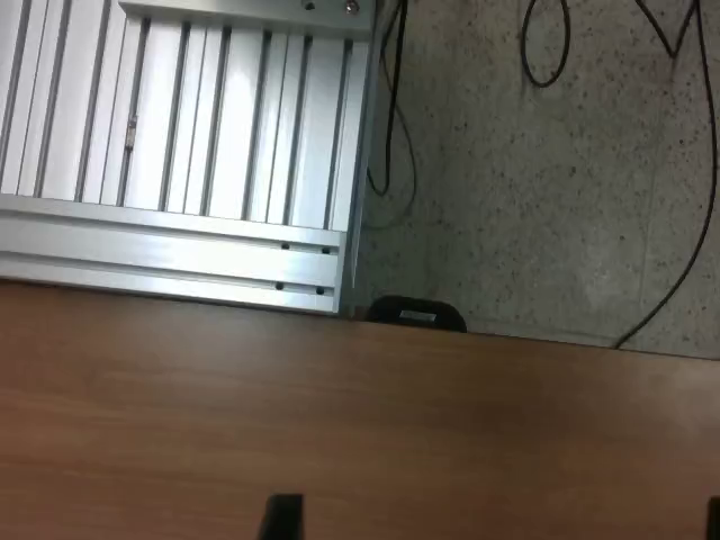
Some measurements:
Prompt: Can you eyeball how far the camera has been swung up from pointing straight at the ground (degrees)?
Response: 5

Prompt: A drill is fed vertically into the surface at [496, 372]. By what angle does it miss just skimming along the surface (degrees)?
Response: 90

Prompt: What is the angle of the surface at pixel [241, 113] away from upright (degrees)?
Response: 87

